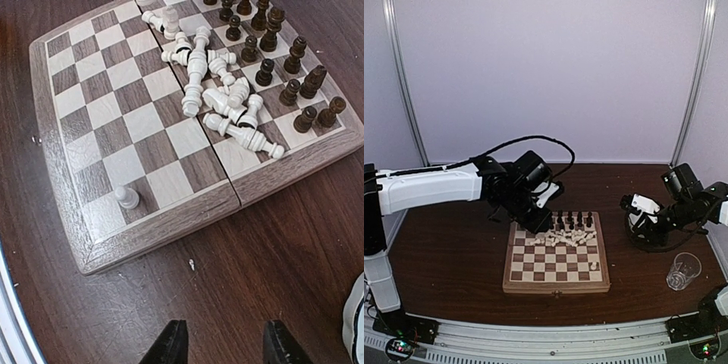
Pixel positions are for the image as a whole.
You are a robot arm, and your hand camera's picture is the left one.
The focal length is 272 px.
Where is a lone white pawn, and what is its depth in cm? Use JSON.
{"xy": [127, 195], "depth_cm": 19.7}
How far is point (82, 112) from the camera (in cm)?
22.3
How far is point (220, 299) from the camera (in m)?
0.22
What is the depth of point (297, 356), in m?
0.07
